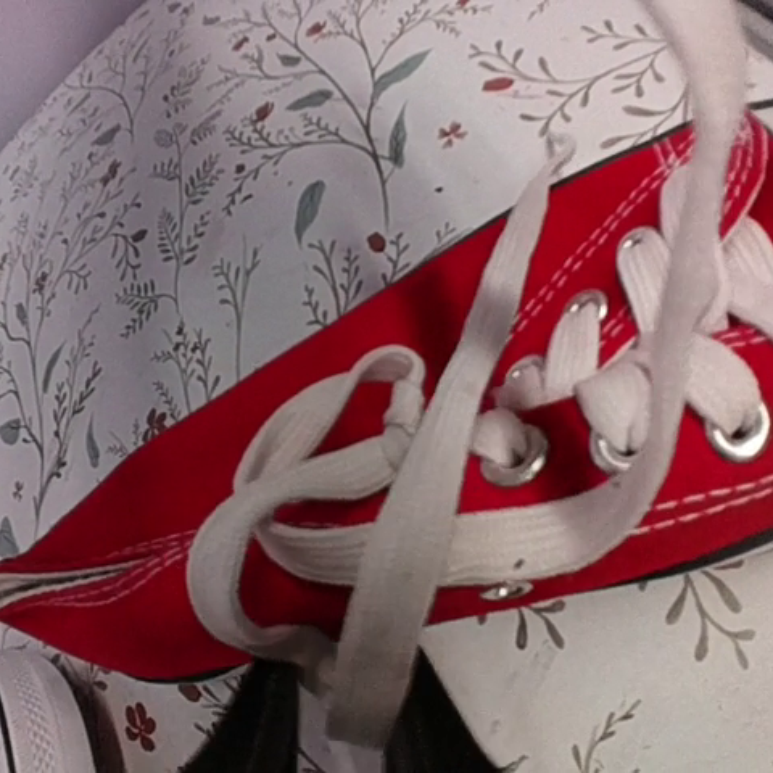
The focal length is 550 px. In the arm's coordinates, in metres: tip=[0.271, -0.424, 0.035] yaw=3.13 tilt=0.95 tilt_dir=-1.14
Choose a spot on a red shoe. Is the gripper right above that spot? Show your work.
Red shoe: at (751, 334)
Spot straight below the gripper: (341, 656)
Error right in the picture ≈ 0.076 m
Error up in the picture ≈ 0.042 m
Picture right, in the arm's axes = (cos(yaw), sin(yaw)) = (cos(3.13), sin(3.13)) = (-1.000, 0.012)
Picture up, in the arm's axes = (-sin(yaw), cos(yaw)) = (-0.012, -1.000)
Move = error right * picture right + error up * picture up = 0.076 * (-1.000, 0.012) + 0.042 * (-0.012, -1.000) = (-0.077, -0.041) m
New position = tip + move = (0.271, -0.424) + (-0.077, -0.041) = (0.194, -0.465) m
Distance to move = sqrt((-0.077)^2 + (-0.041)^2) = 0.087 m
Lined up (within 0.02 m)? 0.087 >= 0.02, so no
